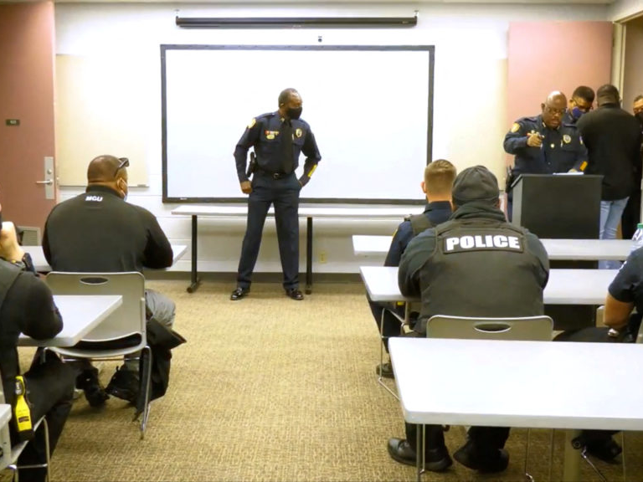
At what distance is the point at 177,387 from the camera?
13.3ft

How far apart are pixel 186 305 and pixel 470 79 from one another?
321cm

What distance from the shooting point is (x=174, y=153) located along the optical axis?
6.97m

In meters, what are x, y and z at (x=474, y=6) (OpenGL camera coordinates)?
(1.36, 2.10, -6.88)

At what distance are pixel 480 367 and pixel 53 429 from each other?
1418mm

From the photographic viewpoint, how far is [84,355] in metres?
3.17

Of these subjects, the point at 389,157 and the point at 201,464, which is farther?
the point at 389,157

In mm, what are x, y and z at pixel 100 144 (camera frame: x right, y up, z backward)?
(-2015, 883, -6950)

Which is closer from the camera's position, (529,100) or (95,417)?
(95,417)

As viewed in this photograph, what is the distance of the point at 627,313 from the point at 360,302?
376 centimetres

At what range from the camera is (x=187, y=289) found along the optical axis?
6734mm

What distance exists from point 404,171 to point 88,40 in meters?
3.10

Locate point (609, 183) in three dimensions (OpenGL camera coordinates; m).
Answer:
(2.23, 0.44, -5.97)

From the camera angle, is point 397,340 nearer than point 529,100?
Yes

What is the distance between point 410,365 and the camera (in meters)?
1.89

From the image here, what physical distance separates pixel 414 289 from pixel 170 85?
460cm

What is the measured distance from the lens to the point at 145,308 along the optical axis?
332cm

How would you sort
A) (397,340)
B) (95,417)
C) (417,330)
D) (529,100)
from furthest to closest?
(529,100), (95,417), (417,330), (397,340)

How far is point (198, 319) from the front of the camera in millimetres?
5641

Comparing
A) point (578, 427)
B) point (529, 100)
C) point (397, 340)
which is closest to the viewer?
point (578, 427)

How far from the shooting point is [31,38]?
650cm

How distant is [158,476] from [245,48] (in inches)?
186

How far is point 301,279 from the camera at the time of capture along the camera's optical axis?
7111mm
